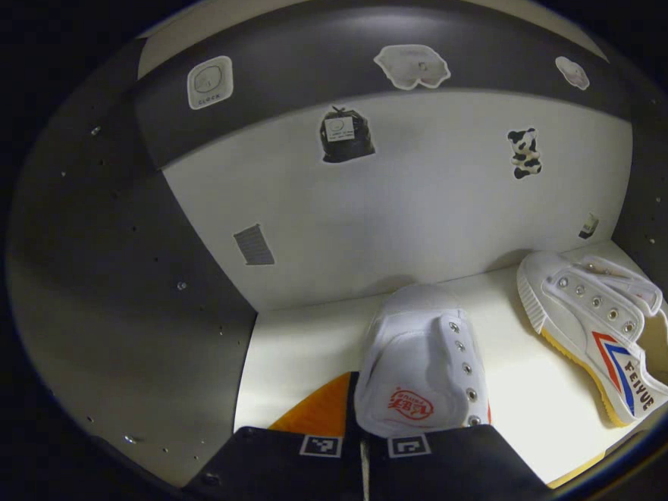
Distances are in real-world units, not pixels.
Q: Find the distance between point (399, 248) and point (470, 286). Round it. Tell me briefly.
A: The 3D distance between point (399, 248) and point (470, 286) comes to 9 cm.
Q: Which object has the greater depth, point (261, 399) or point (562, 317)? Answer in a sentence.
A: In terms of distance to the camera, between point (261, 399) and point (562, 317) the larger belongs to point (261, 399).
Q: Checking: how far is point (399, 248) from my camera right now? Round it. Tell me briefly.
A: The distance from the camera to point (399, 248) is 19 cm.
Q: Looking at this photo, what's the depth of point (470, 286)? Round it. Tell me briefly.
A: The distance between the lens and point (470, 286) is 21 cm.
